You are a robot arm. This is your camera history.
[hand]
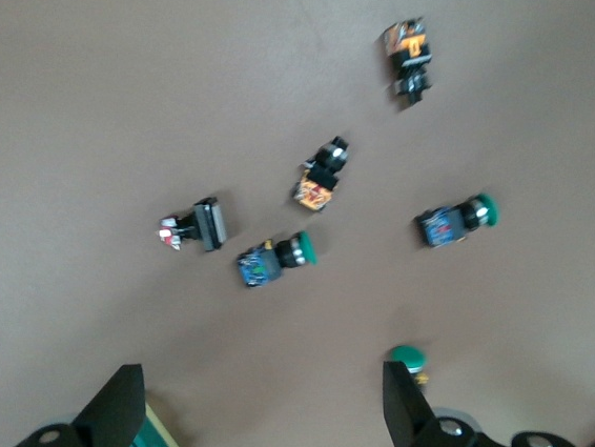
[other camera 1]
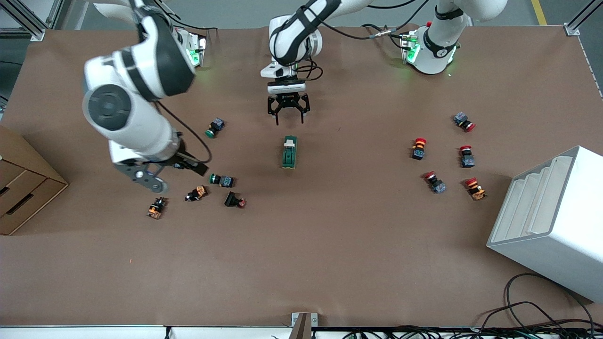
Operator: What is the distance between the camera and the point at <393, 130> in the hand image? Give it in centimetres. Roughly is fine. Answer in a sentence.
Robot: The photo places the point at <393, 130> in the hand image at a depth of 43 centimetres.
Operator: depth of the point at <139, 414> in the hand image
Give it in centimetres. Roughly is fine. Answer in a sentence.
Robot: In camera coordinates, the point at <139, 414> in the hand image has a depth of 14 centimetres.
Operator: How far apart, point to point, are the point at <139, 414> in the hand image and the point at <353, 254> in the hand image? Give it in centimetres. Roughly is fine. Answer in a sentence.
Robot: The point at <139, 414> in the hand image and the point at <353, 254> in the hand image are 33 centimetres apart.
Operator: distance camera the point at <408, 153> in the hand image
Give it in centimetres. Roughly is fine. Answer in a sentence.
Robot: In camera coordinates, the point at <408, 153> in the hand image has a depth of 44 centimetres.
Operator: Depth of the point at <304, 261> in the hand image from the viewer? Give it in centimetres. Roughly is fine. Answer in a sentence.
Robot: From the lens, the point at <304, 261> in the hand image is about 42 centimetres away.
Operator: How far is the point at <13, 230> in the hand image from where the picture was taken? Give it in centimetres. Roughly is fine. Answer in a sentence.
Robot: By my estimate, the point at <13, 230> in the hand image is 41 centimetres from the camera.
